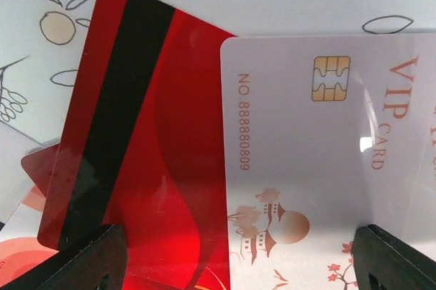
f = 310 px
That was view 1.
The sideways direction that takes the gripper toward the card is right.
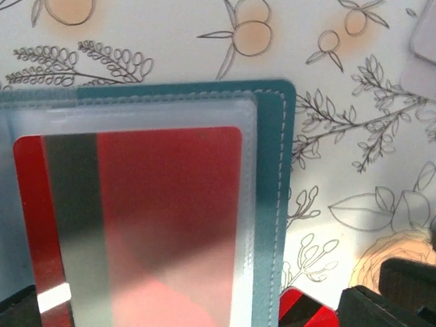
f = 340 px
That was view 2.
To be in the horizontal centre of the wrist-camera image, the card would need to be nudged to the right.
